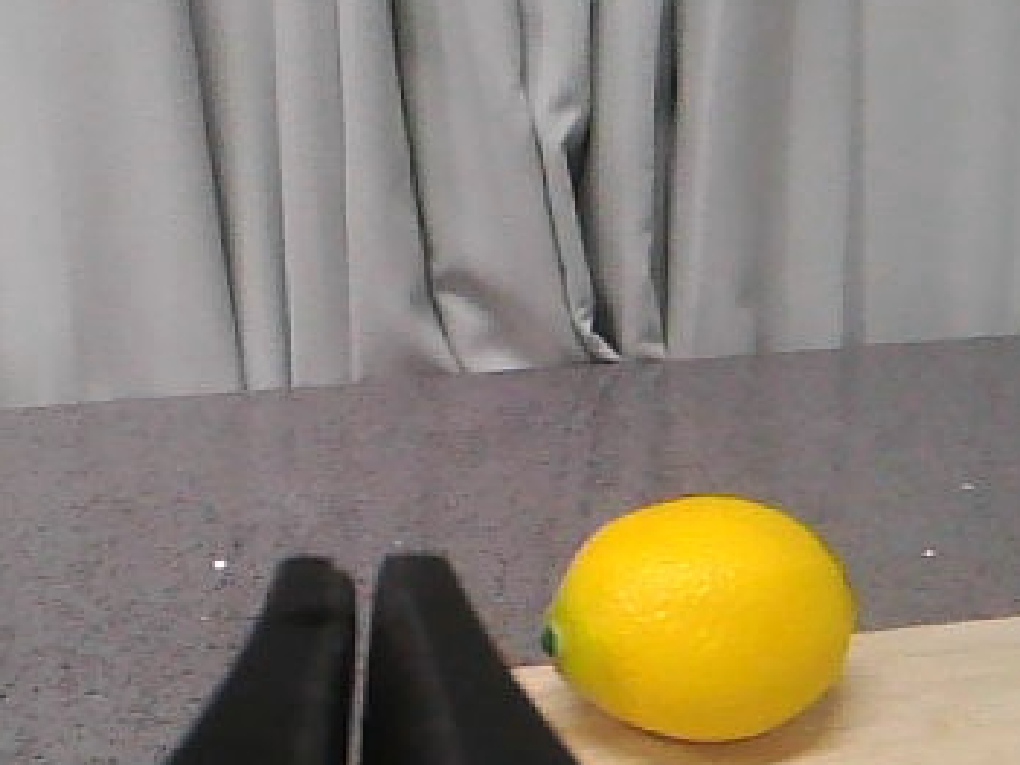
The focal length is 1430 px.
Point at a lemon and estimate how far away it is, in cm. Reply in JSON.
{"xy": [701, 615], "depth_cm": 38.1}
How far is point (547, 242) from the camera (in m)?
0.753
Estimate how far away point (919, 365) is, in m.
0.772
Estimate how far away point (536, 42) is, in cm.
71.9
